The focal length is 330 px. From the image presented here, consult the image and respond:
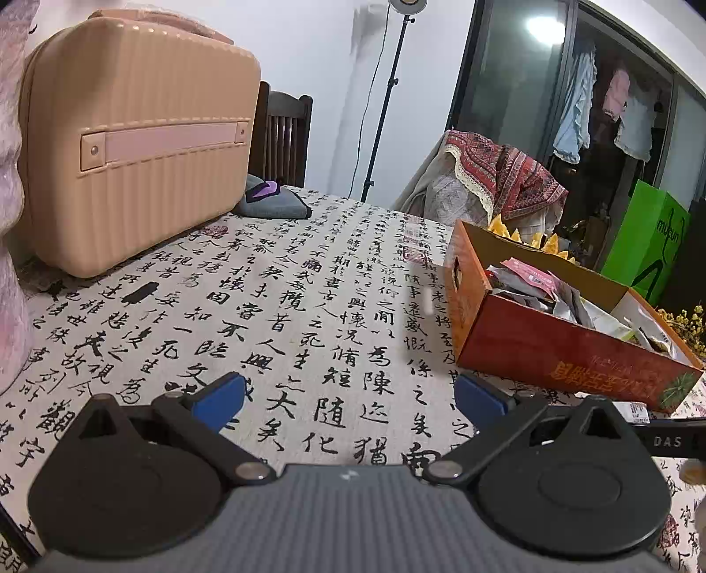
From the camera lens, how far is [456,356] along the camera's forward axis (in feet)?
0.863

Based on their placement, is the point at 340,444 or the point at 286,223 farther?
the point at 286,223

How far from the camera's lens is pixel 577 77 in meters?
1.722

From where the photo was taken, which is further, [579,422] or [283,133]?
[283,133]

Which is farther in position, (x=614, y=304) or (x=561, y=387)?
(x=614, y=304)

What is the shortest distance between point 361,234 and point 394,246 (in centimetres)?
5.3

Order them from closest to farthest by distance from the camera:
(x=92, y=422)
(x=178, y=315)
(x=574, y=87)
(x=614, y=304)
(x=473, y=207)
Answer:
(x=92, y=422) < (x=178, y=315) < (x=614, y=304) < (x=473, y=207) < (x=574, y=87)

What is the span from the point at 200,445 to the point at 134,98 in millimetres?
277

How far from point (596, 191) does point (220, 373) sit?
3799mm

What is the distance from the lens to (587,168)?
98.95 inches

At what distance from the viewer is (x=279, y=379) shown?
0.681ft

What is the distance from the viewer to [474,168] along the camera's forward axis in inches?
42.29

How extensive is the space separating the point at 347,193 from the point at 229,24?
1364mm

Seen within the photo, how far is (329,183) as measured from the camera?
1.821m

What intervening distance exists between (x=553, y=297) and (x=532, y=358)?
78 mm

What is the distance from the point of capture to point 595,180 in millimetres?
2579

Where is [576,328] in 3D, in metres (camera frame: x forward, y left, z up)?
(0.215, -0.178, -0.027)

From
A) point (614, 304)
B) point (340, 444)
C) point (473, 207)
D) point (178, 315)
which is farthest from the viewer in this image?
point (473, 207)

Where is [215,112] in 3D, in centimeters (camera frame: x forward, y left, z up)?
(31.1, 15.2, 20.6)

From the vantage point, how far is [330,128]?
1.542 metres

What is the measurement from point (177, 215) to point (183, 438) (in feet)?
1.043

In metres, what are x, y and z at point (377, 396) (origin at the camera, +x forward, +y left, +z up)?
(0.213, -0.018, -0.068)

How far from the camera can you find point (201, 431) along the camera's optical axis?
7.3cm
